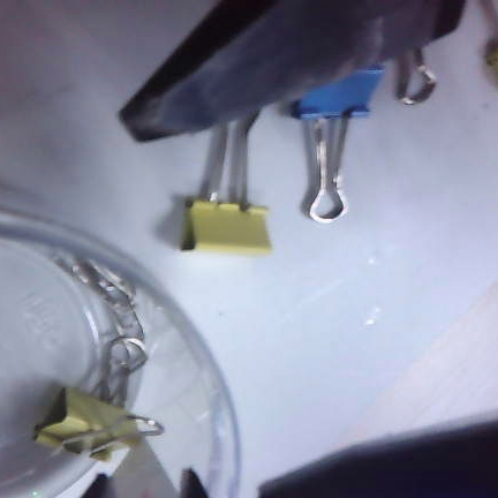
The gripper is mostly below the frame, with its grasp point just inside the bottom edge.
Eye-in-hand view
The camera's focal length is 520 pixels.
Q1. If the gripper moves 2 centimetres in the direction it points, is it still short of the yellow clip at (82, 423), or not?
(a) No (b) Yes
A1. b

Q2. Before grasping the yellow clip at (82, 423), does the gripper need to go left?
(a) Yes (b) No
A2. a

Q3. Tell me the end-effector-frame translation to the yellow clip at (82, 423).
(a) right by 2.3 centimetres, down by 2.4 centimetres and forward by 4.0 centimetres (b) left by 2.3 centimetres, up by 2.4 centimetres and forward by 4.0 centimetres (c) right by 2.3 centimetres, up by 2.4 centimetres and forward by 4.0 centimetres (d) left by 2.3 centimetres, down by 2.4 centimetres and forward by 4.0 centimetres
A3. d

